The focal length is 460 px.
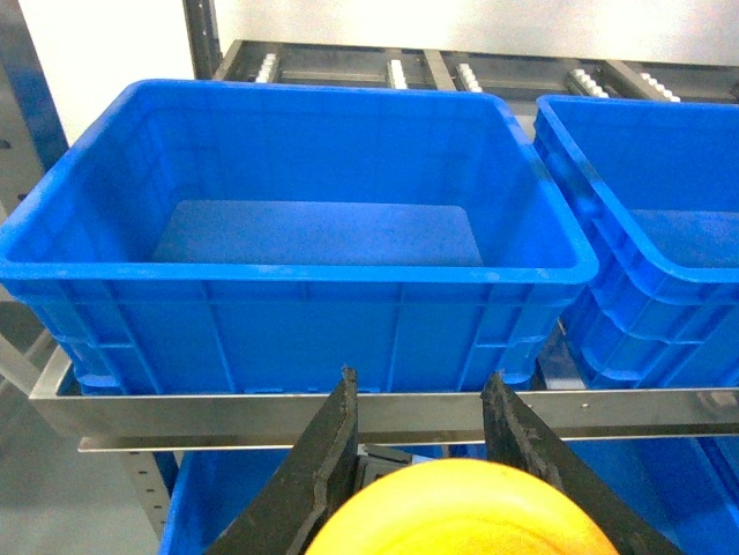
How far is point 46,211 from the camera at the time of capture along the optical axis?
13.74 inches

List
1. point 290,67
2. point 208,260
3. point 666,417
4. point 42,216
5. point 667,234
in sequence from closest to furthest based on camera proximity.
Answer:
point 42,216, point 666,417, point 208,260, point 667,234, point 290,67

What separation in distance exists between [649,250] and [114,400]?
1.468ft

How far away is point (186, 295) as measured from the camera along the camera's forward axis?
31.3 cm

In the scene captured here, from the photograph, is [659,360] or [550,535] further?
[659,360]

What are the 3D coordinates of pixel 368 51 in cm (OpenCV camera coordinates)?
(-2.0, -55.2, 105.2)

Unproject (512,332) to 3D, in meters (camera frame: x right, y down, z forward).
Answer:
(0.105, 0.031, 0.362)

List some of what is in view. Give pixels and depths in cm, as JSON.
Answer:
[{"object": "blue box", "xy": [301, 274], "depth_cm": 30.0}, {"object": "yellow button", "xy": [475, 513], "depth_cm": 6.6}]

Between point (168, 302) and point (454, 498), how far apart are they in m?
0.296

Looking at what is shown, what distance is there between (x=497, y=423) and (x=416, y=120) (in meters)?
0.514

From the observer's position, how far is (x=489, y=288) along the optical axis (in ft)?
1.056

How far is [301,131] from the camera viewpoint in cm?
55.2

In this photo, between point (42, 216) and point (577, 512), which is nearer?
point (577, 512)

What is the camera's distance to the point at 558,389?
42.6cm

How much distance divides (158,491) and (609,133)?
80.9 cm

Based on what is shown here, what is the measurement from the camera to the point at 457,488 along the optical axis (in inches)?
2.69

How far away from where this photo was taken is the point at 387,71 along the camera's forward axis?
103.9 cm

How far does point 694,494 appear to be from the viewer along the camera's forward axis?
821mm
